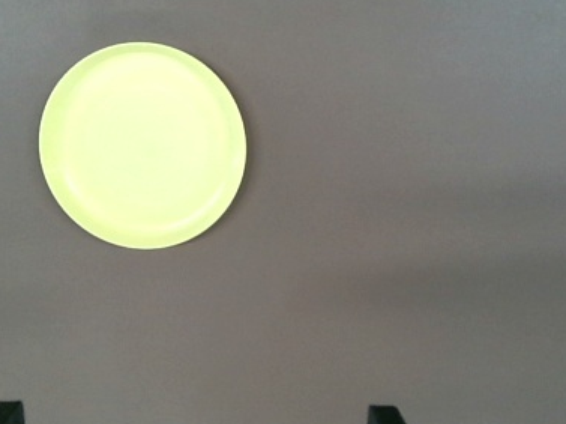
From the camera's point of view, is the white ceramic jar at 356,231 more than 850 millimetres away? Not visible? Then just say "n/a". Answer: n/a
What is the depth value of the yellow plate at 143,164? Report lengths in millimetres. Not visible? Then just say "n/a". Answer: 523 millimetres.
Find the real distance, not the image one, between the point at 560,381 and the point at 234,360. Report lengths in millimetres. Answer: I get 329 millimetres.
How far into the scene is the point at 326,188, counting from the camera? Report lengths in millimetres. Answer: Close to 545 millimetres.
